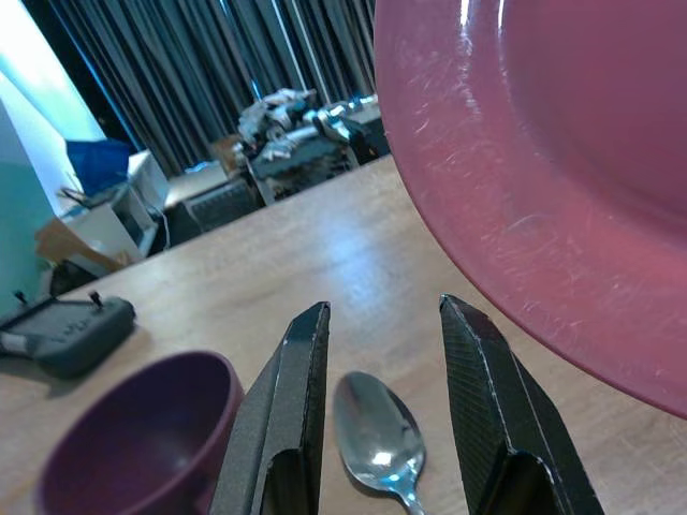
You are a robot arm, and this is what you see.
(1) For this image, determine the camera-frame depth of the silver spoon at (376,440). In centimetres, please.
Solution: approx. 21 centimetres
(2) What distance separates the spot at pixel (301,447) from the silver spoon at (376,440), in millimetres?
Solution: approx. 160 millimetres
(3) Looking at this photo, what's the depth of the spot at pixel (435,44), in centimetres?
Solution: approx. 14 centimetres
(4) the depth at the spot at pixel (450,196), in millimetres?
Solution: approx. 125 millimetres
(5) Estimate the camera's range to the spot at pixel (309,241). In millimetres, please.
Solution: approx. 466 millimetres
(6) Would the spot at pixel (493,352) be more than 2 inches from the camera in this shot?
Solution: yes
